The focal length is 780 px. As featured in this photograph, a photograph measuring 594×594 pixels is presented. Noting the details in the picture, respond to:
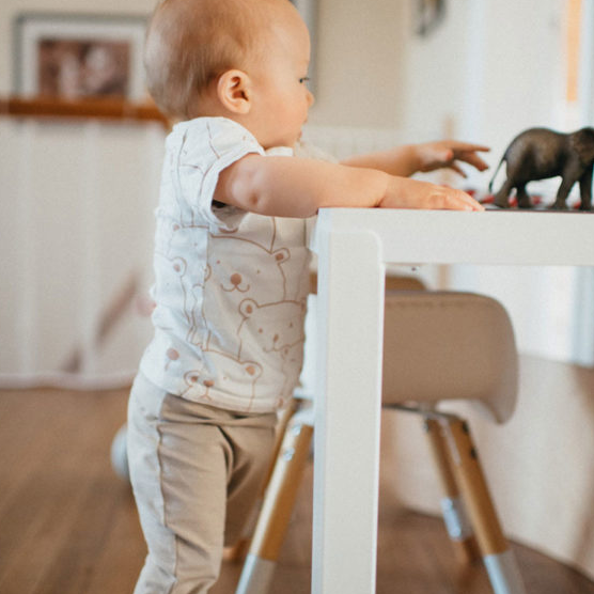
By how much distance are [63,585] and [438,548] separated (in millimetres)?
636

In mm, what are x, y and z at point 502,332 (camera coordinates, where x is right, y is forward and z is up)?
(265, 1001, -46)

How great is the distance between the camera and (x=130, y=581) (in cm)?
123

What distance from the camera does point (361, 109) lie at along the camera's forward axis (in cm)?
374

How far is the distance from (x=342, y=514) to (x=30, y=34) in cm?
366

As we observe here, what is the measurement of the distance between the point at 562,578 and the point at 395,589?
0.28 metres

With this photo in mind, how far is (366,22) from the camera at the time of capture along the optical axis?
3.69m

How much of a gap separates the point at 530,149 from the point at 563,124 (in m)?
1.46

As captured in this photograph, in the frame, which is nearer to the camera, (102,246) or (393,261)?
(393,261)

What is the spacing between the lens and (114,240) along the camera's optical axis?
9.22 feet

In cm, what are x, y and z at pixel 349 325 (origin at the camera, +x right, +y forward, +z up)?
(4, 55, -2)

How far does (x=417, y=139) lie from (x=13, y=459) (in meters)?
1.90

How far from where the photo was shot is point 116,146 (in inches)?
112

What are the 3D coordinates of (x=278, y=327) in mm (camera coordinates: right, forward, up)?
(-20, 824, -32)

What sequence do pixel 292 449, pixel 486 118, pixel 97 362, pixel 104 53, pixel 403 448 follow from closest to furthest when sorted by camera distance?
1. pixel 292 449
2. pixel 403 448
3. pixel 486 118
4. pixel 97 362
5. pixel 104 53

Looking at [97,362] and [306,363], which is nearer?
[306,363]

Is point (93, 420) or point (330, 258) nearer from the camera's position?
point (330, 258)

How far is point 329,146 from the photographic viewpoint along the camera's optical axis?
2610 mm

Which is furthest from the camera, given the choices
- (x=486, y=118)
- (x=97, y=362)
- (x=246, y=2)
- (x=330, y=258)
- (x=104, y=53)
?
(x=104, y=53)

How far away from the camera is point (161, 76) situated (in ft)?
2.53

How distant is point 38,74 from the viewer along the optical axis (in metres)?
3.71

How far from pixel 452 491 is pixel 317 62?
2842 mm

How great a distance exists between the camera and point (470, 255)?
551 mm
